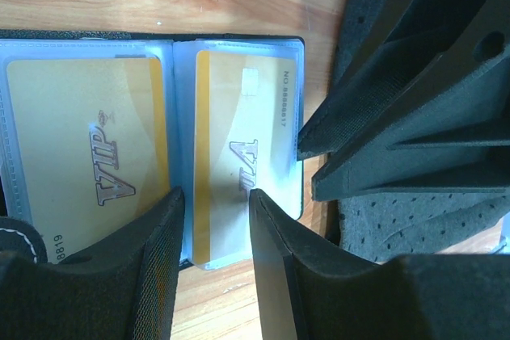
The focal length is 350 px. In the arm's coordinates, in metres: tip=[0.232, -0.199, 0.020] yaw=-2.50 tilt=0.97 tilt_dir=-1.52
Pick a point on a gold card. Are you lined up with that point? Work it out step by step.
Gold card: at (87, 101)
Where the gripper would land if it went straight down: (214, 194)
Error right in the image: about -0.052 m
Error up in the image: about 0.038 m
Image right, in the arm's axes = (cos(yaw), sin(yaw)) = (cos(-2.50), sin(-2.50)) = (-0.801, -0.598)
Image up, in the arm's axes = (-sin(yaw), cos(yaw)) = (0.598, -0.801)
Move = error right * image right + error up * image up = -0.052 * (-0.801, -0.598) + 0.038 * (0.598, -0.801) = (0.064, 0.001) m
New position = tip + move = (0.232, -0.199) + (0.064, 0.001) = (0.296, -0.198) m
Length of the move = sqrt(0.064^2 + 0.001^2) = 0.064 m
Lined up (within 0.02 m)? 0.064 >= 0.02, so no
